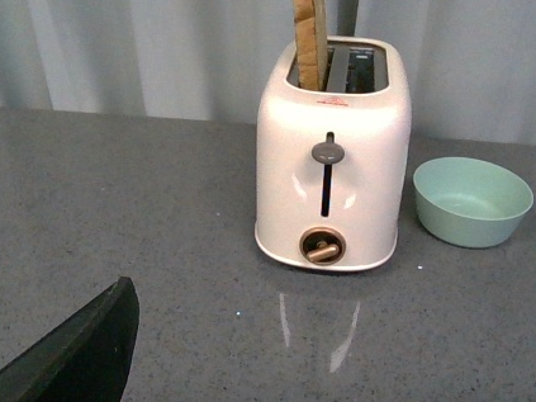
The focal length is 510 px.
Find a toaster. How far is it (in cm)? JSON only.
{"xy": [333, 143], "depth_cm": 37.1}
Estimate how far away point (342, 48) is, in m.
0.539
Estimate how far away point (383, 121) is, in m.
0.381
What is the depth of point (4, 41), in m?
0.732
